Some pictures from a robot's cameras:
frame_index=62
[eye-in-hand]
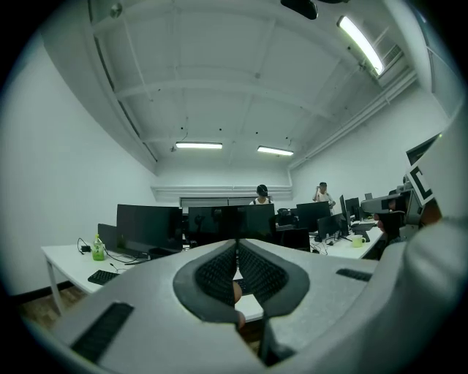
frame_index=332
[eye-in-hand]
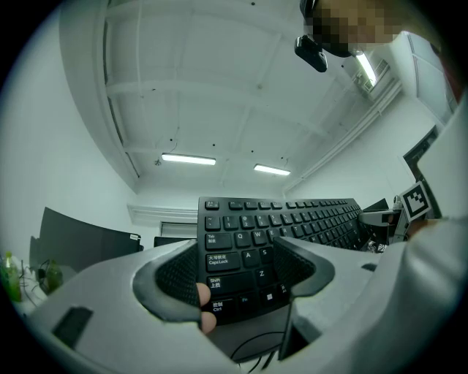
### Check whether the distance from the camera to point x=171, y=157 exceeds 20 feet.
No

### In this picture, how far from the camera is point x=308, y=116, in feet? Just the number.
6.9

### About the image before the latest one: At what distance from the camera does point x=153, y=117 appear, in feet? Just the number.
7.2

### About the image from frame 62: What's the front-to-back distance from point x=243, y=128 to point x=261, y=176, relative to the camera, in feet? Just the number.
4.0

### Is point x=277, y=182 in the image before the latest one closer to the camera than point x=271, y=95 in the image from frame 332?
No

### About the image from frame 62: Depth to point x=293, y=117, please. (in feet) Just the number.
8.3

